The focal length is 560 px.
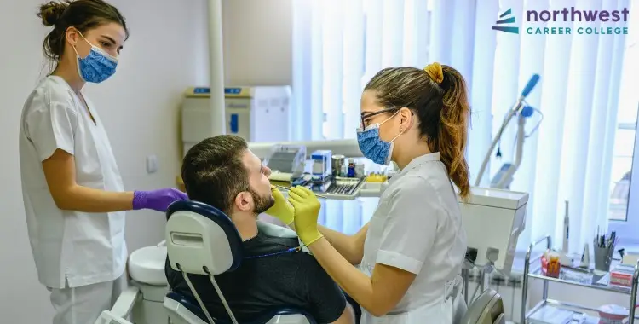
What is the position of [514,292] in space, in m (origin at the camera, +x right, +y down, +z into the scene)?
(1.01, 0.67, 2.88)

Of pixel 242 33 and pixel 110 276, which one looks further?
pixel 242 33

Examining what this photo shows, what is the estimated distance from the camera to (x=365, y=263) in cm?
141

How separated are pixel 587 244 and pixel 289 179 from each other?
4.39 ft

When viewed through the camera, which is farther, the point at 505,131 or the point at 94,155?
the point at 505,131

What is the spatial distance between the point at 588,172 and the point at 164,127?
221 centimetres

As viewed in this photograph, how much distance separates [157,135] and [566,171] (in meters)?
2.13

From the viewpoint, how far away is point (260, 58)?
3354 millimetres

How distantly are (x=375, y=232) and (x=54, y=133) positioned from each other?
38.2 inches

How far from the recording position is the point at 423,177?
126 cm

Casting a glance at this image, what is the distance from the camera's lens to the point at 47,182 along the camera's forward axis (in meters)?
1.65

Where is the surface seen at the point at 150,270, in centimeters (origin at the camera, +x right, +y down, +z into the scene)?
(-53, 34, 175)

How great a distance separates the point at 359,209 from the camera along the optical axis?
318 cm

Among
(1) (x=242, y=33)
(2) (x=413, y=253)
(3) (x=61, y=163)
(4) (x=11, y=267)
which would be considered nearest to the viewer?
(2) (x=413, y=253)

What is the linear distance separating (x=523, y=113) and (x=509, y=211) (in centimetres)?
70

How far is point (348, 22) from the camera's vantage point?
3035mm

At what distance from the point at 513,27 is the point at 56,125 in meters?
2.10

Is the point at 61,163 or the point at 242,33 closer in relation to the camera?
the point at 61,163

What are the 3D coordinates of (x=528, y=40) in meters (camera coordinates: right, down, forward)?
(1.01, -0.59, 2.70)

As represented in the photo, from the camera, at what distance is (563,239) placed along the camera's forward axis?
2545 millimetres

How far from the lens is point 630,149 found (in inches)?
108

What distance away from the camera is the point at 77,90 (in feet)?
5.81

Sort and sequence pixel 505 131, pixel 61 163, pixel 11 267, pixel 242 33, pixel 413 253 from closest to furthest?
pixel 413 253
pixel 61 163
pixel 11 267
pixel 505 131
pixel 242 33
